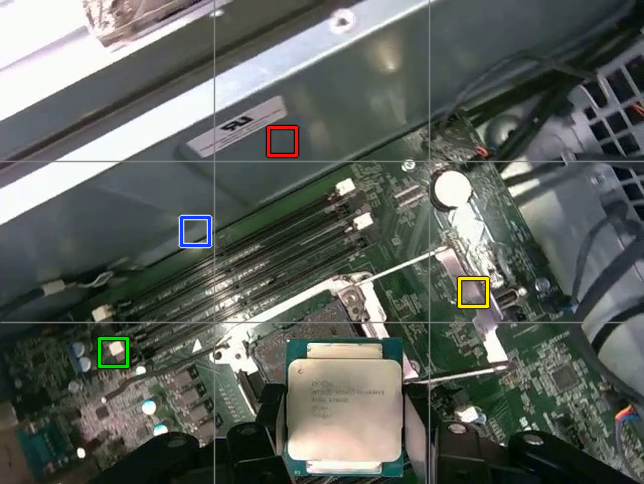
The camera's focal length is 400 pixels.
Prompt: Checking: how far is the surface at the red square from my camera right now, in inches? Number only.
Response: 5.9

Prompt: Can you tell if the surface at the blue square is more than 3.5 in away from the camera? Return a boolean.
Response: True

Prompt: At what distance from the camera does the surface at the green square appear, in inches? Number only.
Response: 8.3

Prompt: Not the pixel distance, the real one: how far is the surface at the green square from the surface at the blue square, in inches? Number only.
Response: 3.0

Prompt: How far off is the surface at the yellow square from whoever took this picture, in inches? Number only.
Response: 8.8

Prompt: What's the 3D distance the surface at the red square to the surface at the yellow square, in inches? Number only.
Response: 5.6

